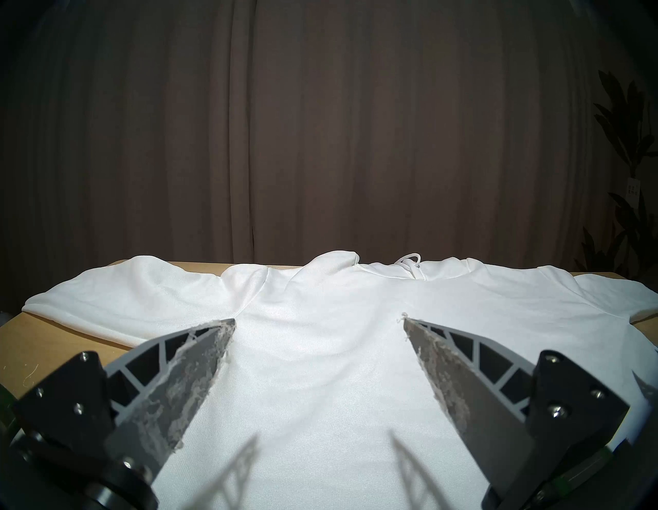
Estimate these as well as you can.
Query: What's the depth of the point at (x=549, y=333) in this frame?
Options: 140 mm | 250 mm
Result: 250 mm
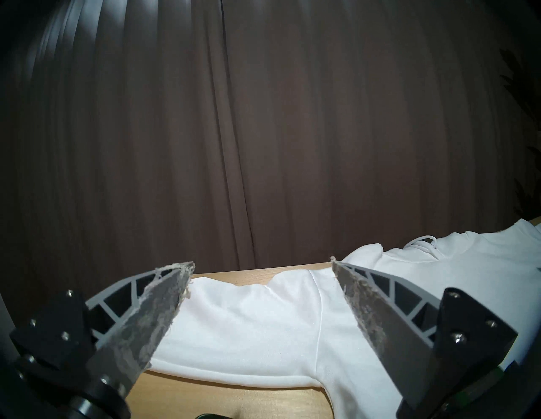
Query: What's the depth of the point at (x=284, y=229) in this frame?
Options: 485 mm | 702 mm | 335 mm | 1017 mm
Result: 1017 mm
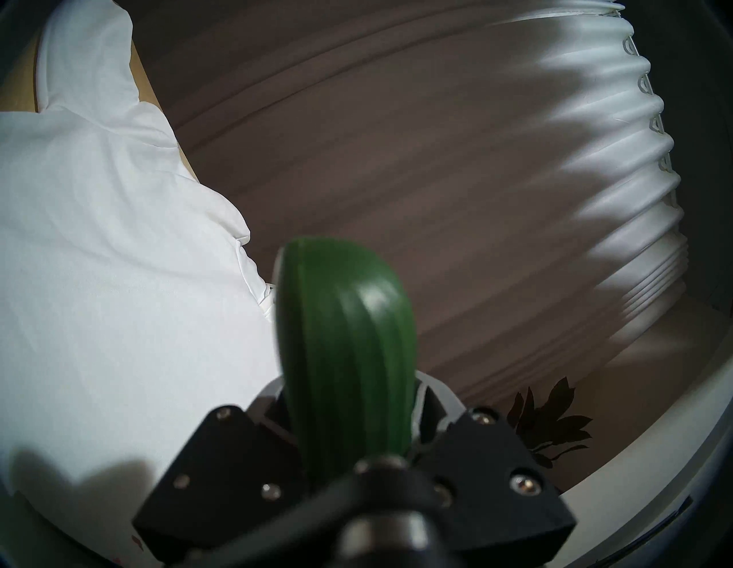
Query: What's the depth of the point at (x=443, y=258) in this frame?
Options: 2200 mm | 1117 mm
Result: 1117 mm
